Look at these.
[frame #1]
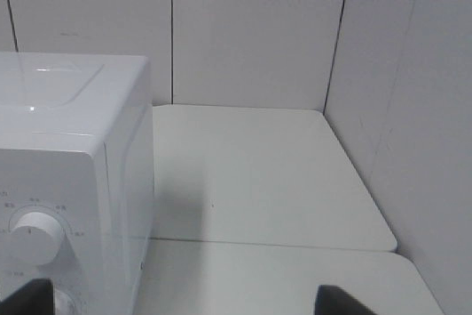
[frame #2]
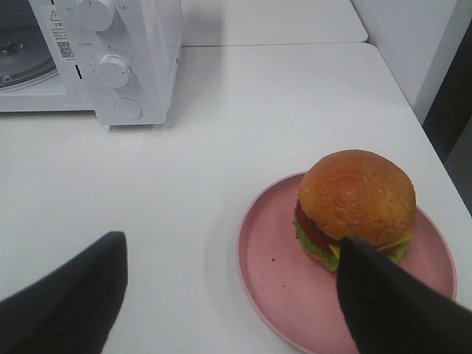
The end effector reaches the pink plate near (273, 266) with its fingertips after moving 1.6 in to the right, 6.3 in down and 8.3 in forward.
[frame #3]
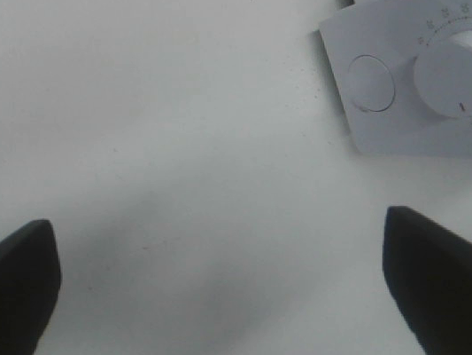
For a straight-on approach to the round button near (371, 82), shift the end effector 3.6 in to the right and 0.2 in up.
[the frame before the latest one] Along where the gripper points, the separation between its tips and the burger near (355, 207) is 7.3 in.
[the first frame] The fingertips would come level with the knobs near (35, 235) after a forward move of 7.4 in.
